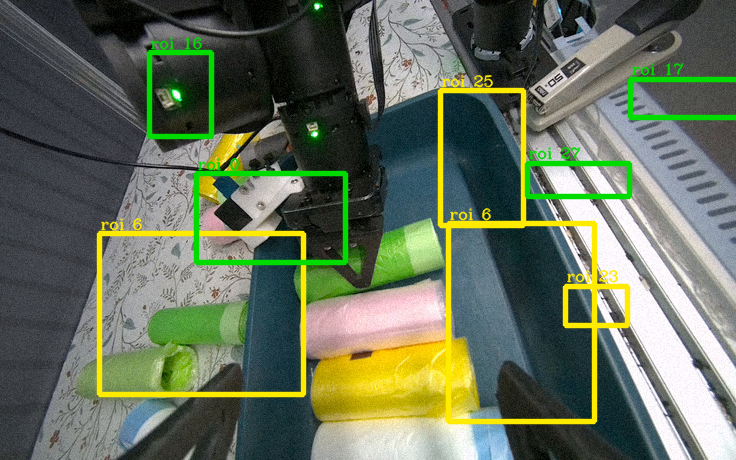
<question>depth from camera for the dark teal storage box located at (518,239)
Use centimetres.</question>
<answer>Approximately 21.3 centimeters</answer>
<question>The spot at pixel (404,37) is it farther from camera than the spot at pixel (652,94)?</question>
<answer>Yep</answer>
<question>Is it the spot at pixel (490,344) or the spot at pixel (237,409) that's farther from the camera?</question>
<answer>The spot at pixel (490,344)</answer>
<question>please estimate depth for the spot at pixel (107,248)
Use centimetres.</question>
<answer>Approximately 49.6 centimeters</answer>
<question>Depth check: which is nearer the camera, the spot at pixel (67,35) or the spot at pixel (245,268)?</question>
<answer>The spot at pixel (245,268)</answer>
